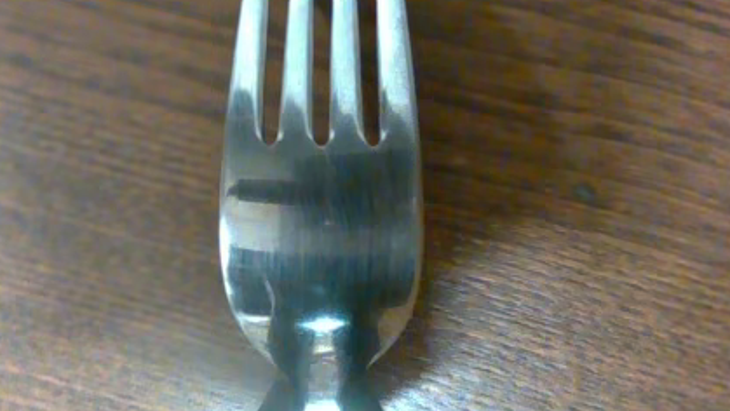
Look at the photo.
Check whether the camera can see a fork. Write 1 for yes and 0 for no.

1

